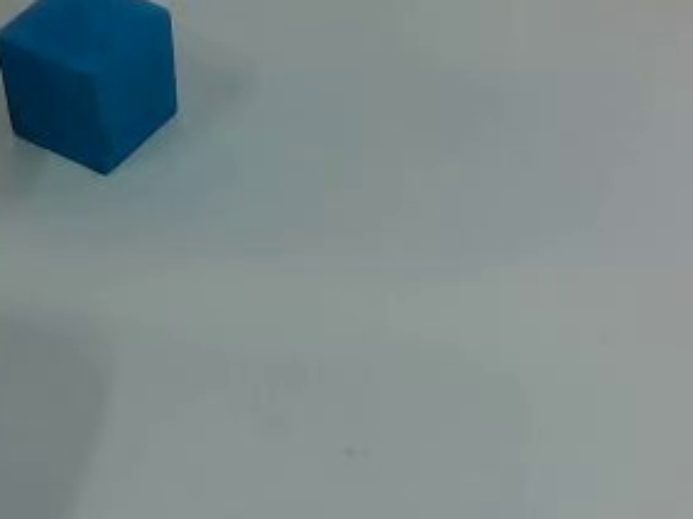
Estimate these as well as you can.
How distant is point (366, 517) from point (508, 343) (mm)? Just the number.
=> 91
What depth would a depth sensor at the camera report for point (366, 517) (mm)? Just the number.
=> 469
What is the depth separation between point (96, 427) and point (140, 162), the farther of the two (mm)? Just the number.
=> 100
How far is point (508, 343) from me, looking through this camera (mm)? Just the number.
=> 525
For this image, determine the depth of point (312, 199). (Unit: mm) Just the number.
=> 580
